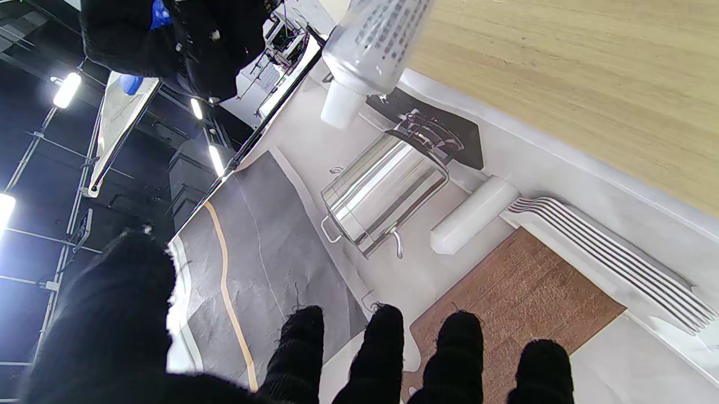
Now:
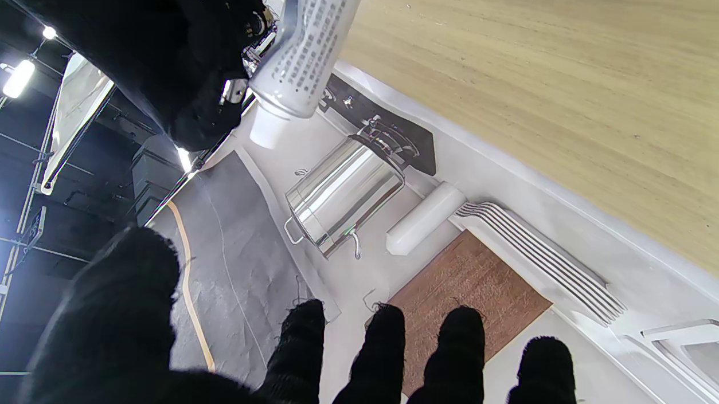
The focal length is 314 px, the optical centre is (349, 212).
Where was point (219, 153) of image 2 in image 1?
[253, 154]
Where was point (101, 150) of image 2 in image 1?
[140, 155]
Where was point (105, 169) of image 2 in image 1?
[144, 173]
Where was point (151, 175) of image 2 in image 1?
[186, 177]
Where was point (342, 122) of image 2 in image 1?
[378, 118]
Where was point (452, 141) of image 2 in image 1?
[501, 132]
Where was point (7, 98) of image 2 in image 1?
[57, 108]
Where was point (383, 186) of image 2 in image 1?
[425, 182]
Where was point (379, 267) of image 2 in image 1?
[424, 267]
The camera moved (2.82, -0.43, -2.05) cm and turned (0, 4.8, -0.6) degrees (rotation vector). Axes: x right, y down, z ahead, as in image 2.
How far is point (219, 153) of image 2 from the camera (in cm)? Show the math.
Same point in image 1: (253, 154)
Lens distortion: small
Corrected for the turn = (253, 154) rotated by (0, -4.8, 0.6) degrees = (224, 151)
Parallax in x = 224 − 219 = 5 px, too small to triangulate
Depth by eye ≈ 115.3 cm
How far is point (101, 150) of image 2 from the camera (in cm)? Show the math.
Same point in image 1: (140, 155)
Lens distortion: small
Corrected for the turn = (140, 155) rotated by (0, -4.8, 0.6) degrees = (100, 149)
Parallax in x = 100 − 101 = -1 px, too small to triangulate
Depth by eye ≈ 428.3 cm
